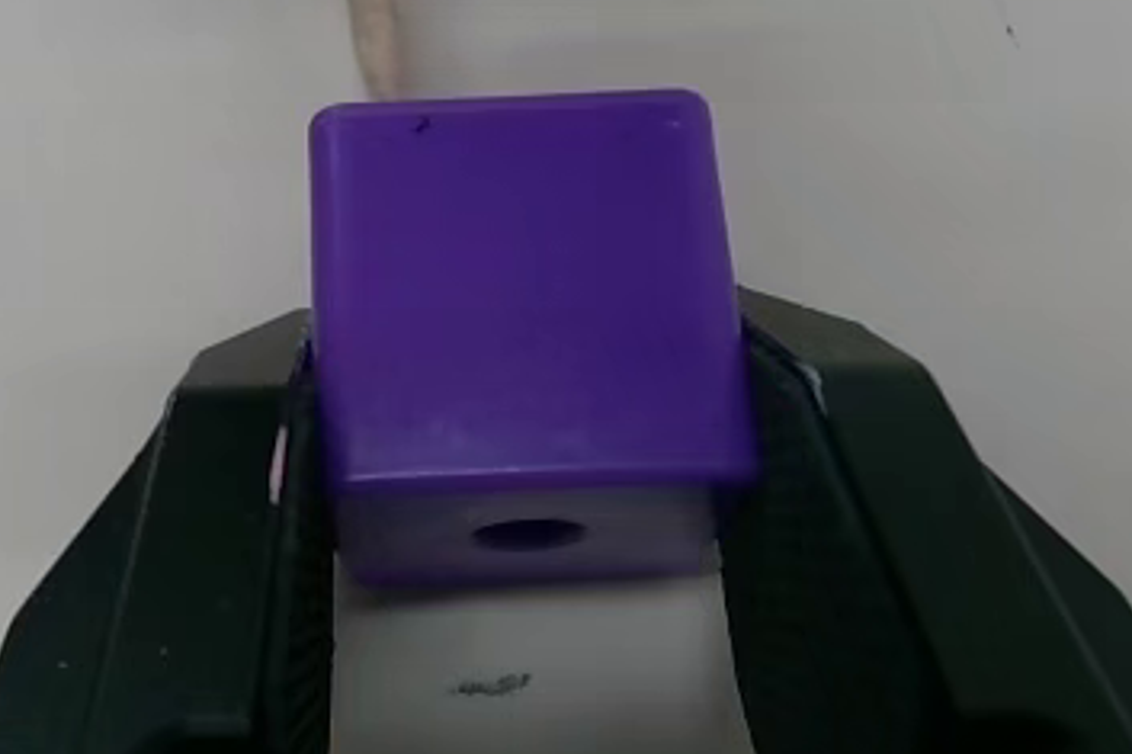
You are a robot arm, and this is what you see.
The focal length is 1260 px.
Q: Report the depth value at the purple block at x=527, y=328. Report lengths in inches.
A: around 3.2 in
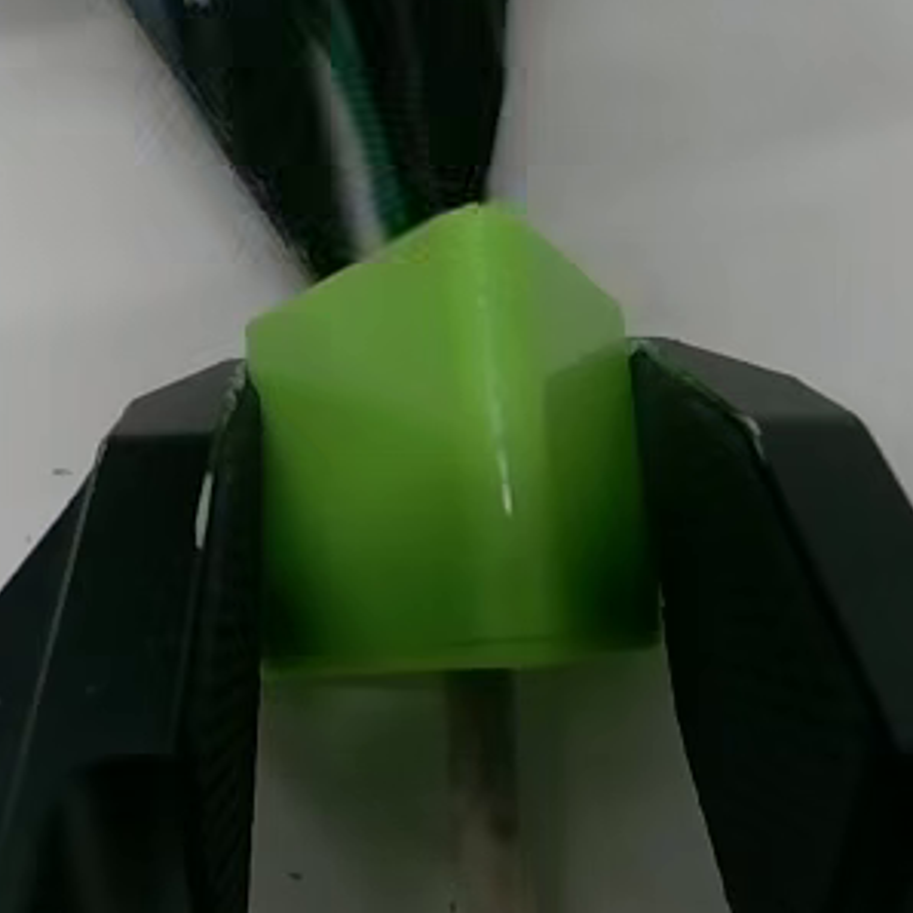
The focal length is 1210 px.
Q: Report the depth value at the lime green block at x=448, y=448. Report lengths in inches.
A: around 3.1 in
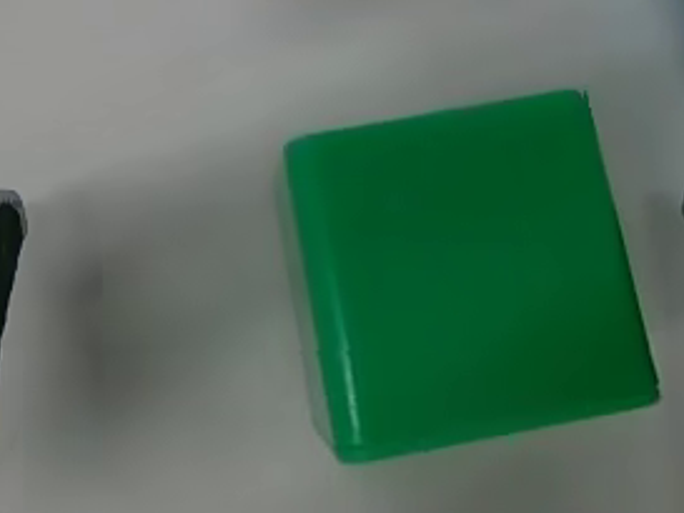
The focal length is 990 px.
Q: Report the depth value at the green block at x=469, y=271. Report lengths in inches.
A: around 3.5 in
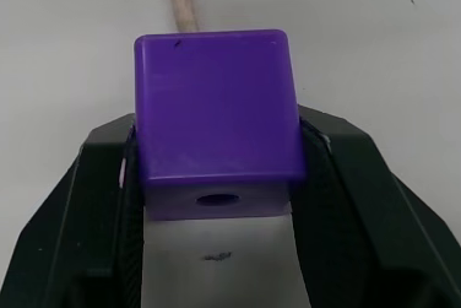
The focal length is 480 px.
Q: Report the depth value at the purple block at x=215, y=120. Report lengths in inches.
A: around 3.2 in
